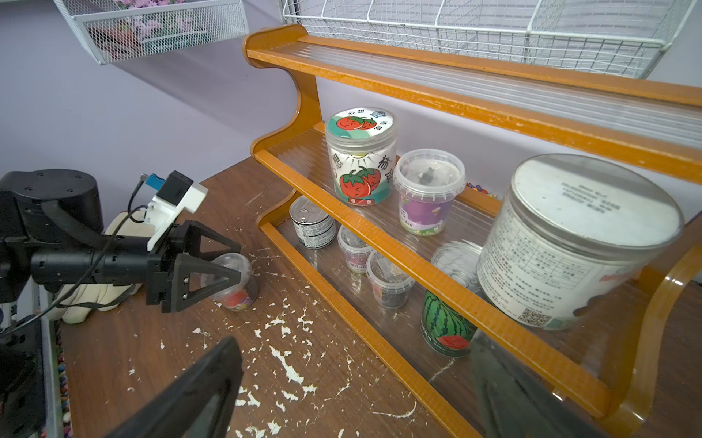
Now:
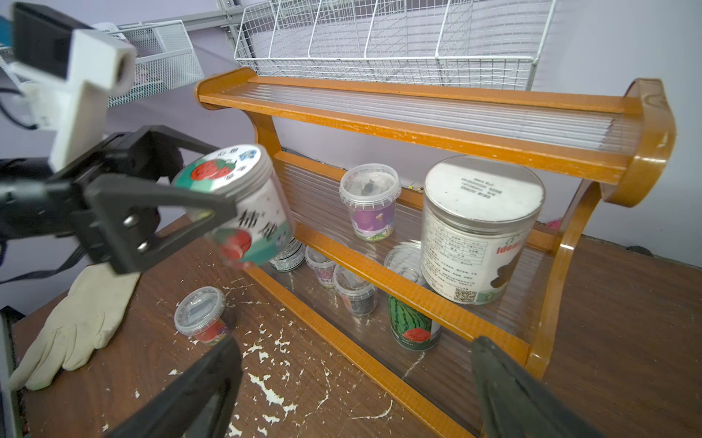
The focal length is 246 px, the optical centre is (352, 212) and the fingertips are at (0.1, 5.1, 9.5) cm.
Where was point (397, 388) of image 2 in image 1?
[425, 392]
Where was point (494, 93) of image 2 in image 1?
[612, 80]
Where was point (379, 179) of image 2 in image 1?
[439, 168]
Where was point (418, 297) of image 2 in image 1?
[474, 308]
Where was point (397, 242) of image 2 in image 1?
[447, 240]
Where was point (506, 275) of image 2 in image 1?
[594, 304]
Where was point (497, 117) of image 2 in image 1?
[616, 110]
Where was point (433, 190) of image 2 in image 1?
[527, 193]
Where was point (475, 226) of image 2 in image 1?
[585, 246]
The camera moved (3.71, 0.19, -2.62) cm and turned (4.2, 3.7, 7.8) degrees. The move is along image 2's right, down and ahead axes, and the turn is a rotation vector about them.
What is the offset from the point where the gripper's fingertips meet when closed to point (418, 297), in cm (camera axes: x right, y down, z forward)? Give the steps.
In image 1: (474, 308)
Lens distortion: small
With the camera's turn undone = (474, 308) rotated by (-4.2, -3.7, -7.8) degrees = (471, 309)
Parallax in x = 471 - 418 = 53 px
Pixels from centre = 471 - 352 = 119 px
Depth = (focal length * move right - pixels from centre * move ahead) / parallax = (246 * 3.71 - 119 * (-2.62)) / 53 = (912.66 - (-311.78)) / 53 = 1224.44 / 53 = 23.1 cm
Right of the camera ≈ 6.1 cm
Down from the camera ≈ 7.4 cm
Offset = (right, down, depth) - fingertips = (6.1, 7.4, 23.1) - (0.1, 5.1, 9.5) = (6.0, 2.3, 13.6) cm
Would closing now pinch that exact spot? no
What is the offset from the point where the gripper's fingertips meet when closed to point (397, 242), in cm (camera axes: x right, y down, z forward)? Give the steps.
In image 1: (447, 240)
Lens distortion: small
With the camera's turn undone = (447, 240) rotated by (-4.2, -3.7, -7.8) degrees = (434, 246)
Parallax in x = 434 - 397 = 37 px
Pixels from centre = 434 - 352 = 82 px
Depth = (focal length * move right - pixels from centre * move ahead) / parallax = (246 * 3.71 - 82 * (-2.62)) / 37 = (912.66 - (-214.84)) / 37 = 1127.5 / 37 = 30.5 cm
Right of the camera ≈ 5.6 cm
Down from the camera ≈ 3.4 cm
Offset = (right, down, depth) - fingertips = (5.6, 3.4, 30.5) - (0.1, 5.1, 9.5) = (5.5, -1.7, 21.0) cm
Would closing now pinch that exact spot? no
